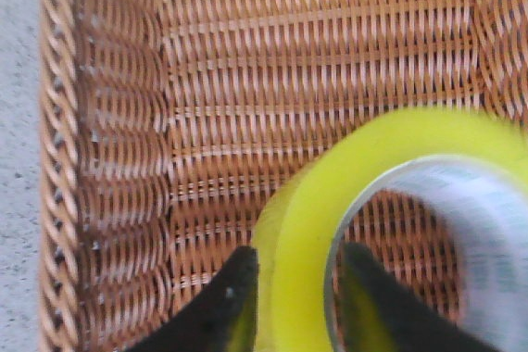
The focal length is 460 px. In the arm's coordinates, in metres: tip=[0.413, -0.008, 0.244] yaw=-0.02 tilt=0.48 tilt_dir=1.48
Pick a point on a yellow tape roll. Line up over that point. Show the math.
Yellow tape roll: pixel (507, 201)
Going straight down, the gripper lands at: (291, 288)
Offset right in the image ≈ 0.074 m
Offset up in the image ≈ 0.029 m
Image right, in the arm's axes = (cos(yaw), sin(yaw)) = (cos(-0.02), sin(-0.02)) = (1.000, -0.020)
Image up, in the arm's axes = (-sin(yaw), cos(yaw)) = (0.020, 1.000)
Move = offset right × image right + offset up × image up = 0.074 × (1.000, -0.020) + 0.029 × (0.020, 1.000) = (0.075, 0.028) m
New position = tip + move = (0.413, -0.008) + (0.075, 0.028) = (0.488, 0.020) m
Length of the move = √(0.075² + 0.028²) = 0.080 m
Already lined up (within 0.02 m)? 0.080 ≥ 0.02, so no
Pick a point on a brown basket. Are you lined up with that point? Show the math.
Brown basket: pixel (196, 81)
Going straight down, the gripper lands at: (291, 288)
Offset right in the image ≈ -0.047 m
Offset up in the image ≈ 0.091 m
Image right, in the arm's axes = (cos(yaw), sin(yaw)) = (cos(-0.02), sin(-0.02)) = (1.000, -0.020)
Image up, in the arm's axes = (-sin(yaw), cos(yaw)) = (0.020, 1.000)
Move = offset right × image right + offset up × image up = -0.047 × (1.000, -0.020) + 0.091 × (0.020, 1.000) = (-0.045, 0.092) m
New position = tip + move = (0.413, -0.008) + (-0.045, 0.092) = (0.368, 0.084) m
Length of the move = √((-0.045)² + 0.092²) = 0.102 m
Lined up (within 0.02 m)? 0.102 ≥ 0.02, so no
